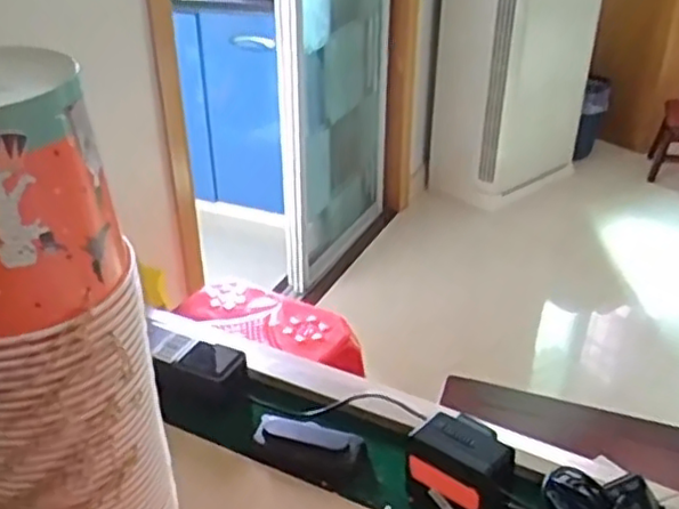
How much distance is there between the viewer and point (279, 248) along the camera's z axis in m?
2.558

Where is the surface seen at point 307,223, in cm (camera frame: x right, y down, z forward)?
(-10.6, -9.4, 230.5)

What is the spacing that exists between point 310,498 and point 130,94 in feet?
3.201

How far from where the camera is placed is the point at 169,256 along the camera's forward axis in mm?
1518

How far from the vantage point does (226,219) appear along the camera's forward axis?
2646 millimetres

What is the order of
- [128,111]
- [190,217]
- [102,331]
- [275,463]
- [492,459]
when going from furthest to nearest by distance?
[190,217], [128,111], [275,463], [492,459], [102,331]

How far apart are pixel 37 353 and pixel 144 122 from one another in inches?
41.34

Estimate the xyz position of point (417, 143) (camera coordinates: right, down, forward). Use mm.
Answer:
(274, -406, 2839)

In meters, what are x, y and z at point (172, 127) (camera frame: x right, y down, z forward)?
(-0.331, -0.249, 1.451)

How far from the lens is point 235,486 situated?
0.628 m

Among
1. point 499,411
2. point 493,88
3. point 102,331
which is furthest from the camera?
point 493,88

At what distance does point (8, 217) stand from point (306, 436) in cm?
37.3

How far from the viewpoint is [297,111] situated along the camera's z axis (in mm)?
2179

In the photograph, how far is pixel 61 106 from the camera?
41.4 centimetres

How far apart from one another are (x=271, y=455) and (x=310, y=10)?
157.6cm

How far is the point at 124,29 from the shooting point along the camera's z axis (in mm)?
1299

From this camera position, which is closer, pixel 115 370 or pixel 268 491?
pixel 115 370

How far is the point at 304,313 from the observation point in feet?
3.817

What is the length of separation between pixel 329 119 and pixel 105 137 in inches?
41.14

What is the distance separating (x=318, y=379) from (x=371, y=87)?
202.3cm

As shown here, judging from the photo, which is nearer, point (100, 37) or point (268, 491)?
point (268, 491)

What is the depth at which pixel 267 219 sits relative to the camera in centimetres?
252.9

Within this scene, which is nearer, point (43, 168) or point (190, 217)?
point (43, 168)
